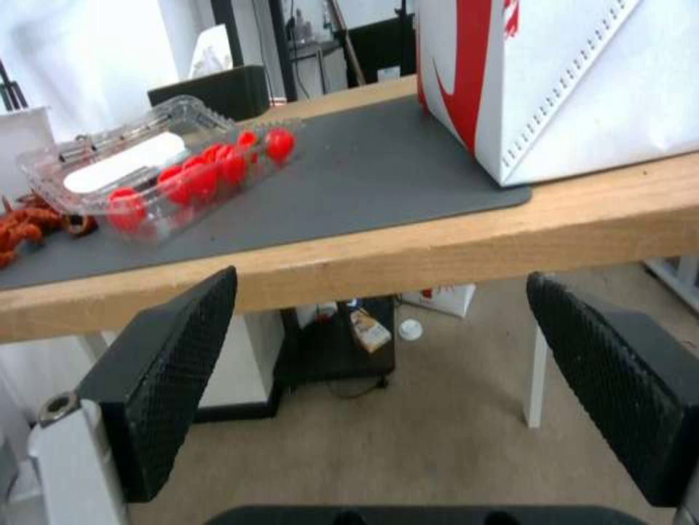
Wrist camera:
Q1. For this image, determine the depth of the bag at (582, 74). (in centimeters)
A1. Around 20.3 centimeters

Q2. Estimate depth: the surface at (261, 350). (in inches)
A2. Around 46.4 inches

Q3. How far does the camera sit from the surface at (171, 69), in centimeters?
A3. Around 81.4 centimeters

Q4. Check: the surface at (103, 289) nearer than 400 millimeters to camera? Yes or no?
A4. Yes

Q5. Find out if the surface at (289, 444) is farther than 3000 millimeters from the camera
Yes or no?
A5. No

